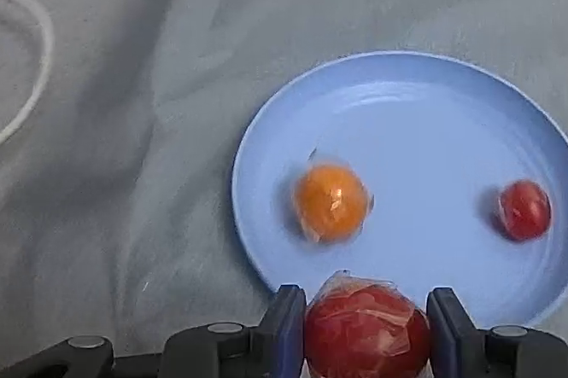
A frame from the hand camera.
**Question:** I need the image direction: is the blue plate located at (431, 108) up or down from the small wrapped red fruit located at (525, 211) in this shot?
**Answer:** up

**Question:** quick depth q: does the plastic-wrapped red apple need to go farther from the cam or closer to the cam to get to the blue plate located at (431, 108)?
**Answer:** farther

**Question:** To bring the small wrapped red fruit located at (525, 211) to the plastic-wrapped red apple, is the motion to the right or to the left in the image?
**Answer:** left

**Question:** Is the plastic-wrapped red apple supposed to come closer to the camera or go farther from the camera to get to the small wrapped red fruit located at (525, 211)?
**Answer:** farther

